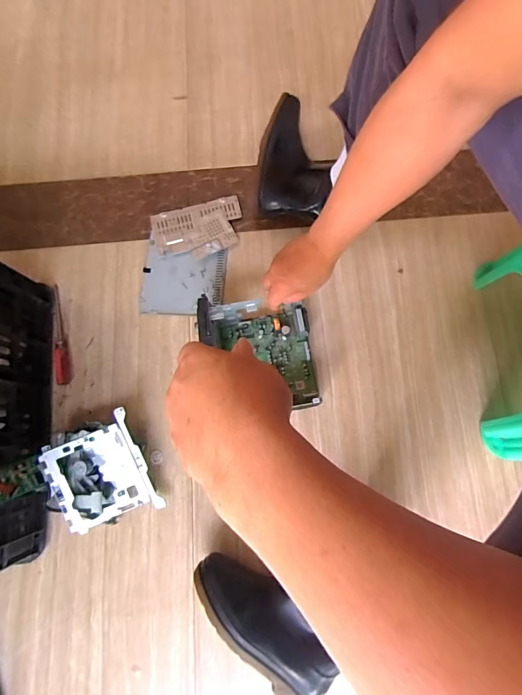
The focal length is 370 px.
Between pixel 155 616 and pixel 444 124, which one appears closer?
pixel 444 124

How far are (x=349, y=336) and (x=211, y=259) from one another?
1.001 feet

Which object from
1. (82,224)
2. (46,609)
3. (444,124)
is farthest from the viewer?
(82,224)

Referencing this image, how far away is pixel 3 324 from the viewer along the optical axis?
2.160ft

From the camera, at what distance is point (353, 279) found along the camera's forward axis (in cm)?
70.0

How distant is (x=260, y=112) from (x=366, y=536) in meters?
0.891

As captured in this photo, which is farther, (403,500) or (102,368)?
(102,368)

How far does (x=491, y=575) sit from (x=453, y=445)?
52.9 centimetres

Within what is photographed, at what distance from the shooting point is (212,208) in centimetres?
75.9

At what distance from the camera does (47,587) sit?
0.683 meters

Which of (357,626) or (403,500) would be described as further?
(403,500)

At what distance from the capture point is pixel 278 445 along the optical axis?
17.7 cm

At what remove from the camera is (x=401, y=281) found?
687 millimetres

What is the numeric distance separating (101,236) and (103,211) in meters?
0.059

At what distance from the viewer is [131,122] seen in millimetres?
842

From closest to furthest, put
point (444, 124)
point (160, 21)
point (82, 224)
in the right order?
point (444, 124) < point (82, 224) < point (160, 21)

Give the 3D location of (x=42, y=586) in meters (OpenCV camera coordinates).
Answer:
(-0.362, 0.404, 0.683)

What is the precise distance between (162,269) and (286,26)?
65.5 centimetres

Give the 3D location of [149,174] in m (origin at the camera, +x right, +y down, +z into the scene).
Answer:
(-0.229, -0.370, 0.811)

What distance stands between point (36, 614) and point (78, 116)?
0.977 meters

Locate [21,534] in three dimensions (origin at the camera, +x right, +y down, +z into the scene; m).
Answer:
(-0.380, 0.302, 0.655)

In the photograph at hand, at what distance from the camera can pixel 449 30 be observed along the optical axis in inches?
10.31

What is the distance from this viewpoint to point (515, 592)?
14.0cm
